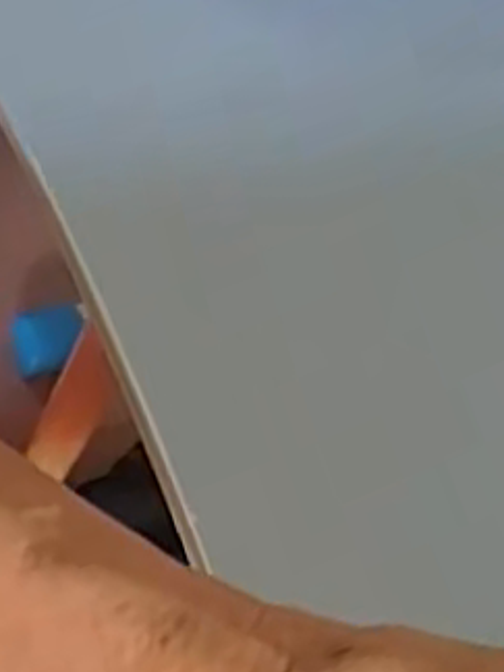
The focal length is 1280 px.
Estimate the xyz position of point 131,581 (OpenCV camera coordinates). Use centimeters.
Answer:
(-2.0, 4.1, 21.3)

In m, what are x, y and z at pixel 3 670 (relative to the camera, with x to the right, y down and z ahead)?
(-0.044, 0.060, 0.227)

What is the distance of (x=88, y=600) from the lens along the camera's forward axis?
0.215 metres

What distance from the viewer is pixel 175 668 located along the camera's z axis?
20.5 cm

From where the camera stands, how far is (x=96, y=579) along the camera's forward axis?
0.214 m

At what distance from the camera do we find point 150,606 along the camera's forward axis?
0.691 ft

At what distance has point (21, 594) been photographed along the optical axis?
22.1cm

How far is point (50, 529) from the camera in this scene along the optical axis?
22.5cm

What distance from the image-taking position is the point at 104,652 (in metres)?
0.214

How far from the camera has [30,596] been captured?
221mm

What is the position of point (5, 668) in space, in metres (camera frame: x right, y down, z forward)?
(-0.044, 0.059, 0.227)

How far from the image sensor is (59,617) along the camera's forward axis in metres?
0.219
